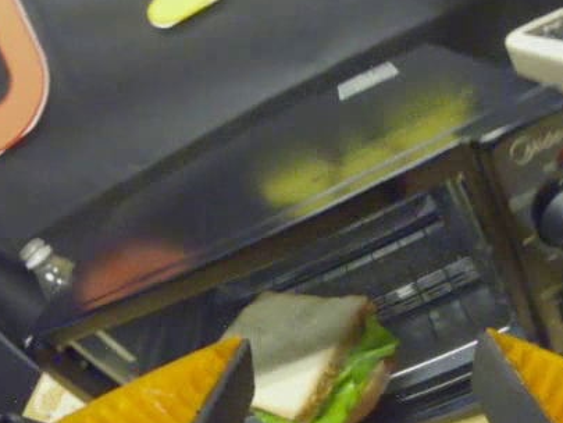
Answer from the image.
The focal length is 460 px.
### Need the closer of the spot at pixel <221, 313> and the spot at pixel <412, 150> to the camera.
spot at pixel <412, 150>

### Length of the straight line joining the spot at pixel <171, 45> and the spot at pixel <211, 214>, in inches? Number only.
16.1

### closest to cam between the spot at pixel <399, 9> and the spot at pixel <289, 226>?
spot at pixel <289, 226>

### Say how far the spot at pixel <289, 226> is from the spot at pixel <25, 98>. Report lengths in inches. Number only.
23.4

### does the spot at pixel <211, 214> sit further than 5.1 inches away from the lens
Yep.

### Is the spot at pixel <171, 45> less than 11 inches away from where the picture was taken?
Nope.

